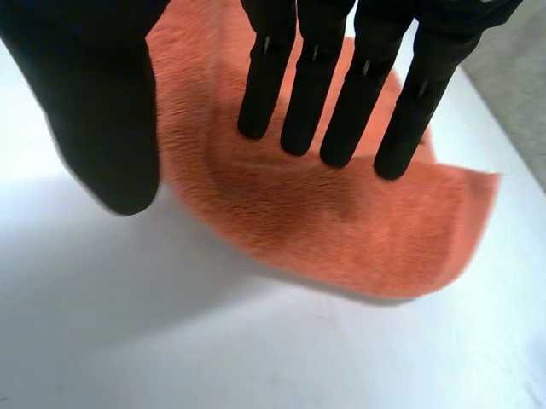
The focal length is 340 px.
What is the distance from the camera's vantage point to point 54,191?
14.3 centimetres

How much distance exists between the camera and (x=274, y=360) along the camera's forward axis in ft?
0.505

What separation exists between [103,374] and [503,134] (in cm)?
66.0

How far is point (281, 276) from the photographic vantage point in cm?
17.4

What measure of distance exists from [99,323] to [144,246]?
3.5 cm

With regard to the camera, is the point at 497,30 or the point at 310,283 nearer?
the point at 310,283

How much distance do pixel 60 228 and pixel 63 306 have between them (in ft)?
0.103

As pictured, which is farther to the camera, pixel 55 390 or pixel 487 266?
pixel 487 266

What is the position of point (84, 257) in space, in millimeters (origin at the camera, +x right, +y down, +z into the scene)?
(-77, 23, 137)

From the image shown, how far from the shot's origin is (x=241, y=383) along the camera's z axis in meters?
0.144

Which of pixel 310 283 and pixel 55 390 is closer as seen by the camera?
pixel 55 390

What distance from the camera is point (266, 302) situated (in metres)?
0.164

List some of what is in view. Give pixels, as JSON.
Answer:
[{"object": "towel", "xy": [358, 221]}]

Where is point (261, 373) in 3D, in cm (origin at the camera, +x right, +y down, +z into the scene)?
(-0.4, 7.7, 14.9)

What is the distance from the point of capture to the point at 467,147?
45.8 cm

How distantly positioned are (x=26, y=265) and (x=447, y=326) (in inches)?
9.65

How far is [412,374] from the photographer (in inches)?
7.52

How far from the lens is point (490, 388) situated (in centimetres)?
22.4
